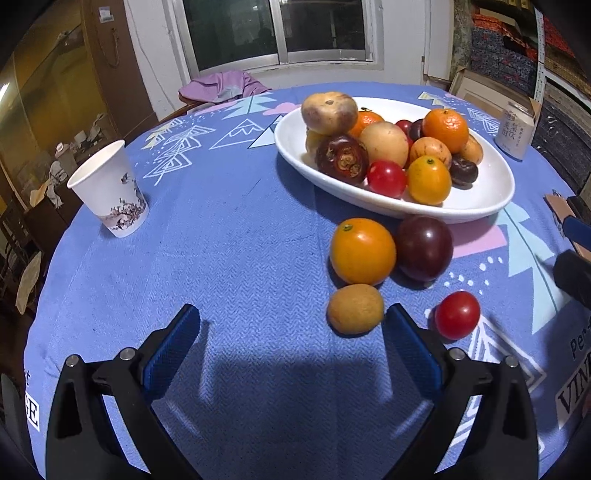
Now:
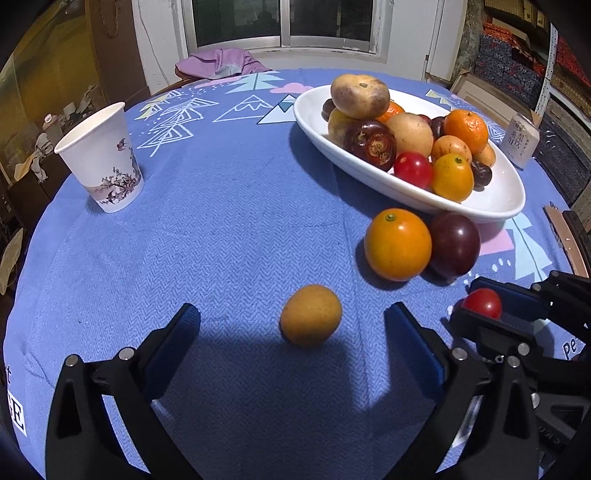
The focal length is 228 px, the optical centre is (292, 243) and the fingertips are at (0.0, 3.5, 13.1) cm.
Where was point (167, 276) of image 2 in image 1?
[166, 290]
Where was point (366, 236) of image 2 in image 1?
[331, 246]
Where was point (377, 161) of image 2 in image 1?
[347, 174]
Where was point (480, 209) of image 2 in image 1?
[458, 208]
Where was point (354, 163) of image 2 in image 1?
[320, 179]
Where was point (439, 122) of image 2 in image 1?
[419, 125]
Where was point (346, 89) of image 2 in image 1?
[312, 109]
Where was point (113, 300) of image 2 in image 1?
[123, 311]
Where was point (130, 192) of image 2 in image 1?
[136, 219]
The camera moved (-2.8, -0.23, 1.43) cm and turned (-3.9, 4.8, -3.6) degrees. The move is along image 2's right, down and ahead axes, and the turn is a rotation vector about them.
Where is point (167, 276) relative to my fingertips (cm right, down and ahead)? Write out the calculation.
Match in image 1: (166, 290)
Lens distortion: too large to triangulate
Depth: about 12.4 cm
Right of the camera: about -7.7 cm
Down from the camera: about 2.0 cm
Offset = (right, down, depth) - fingertips = (-7.7, 2.0, 12.4) - (0.0, 3.5, 13.1) = (-7.7, -1.5, -0.7) cm
Between the fingers? no
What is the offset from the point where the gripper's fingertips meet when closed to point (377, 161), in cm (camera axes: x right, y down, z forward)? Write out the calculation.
Match in image 1: (347, 174)
Lens distortion: too large to triangulate
Depth: about 14.4 cm
Right of the camera: about 6.0 cm
Down from the camera: about -5.7 cm
Offset = (right, down, depth) - fingertips = (6.0, -5.7, 14.4) - (0.0, 3.5, 13.1) = (6.0, -9.2, 1.3) cm
Between the fingers? no
